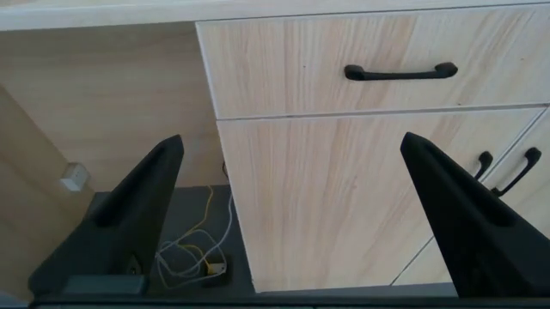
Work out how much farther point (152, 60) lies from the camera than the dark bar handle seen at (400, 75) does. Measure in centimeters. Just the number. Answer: 50.6
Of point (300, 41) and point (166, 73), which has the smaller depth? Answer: point (300, 41)
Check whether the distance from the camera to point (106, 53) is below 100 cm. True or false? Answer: true
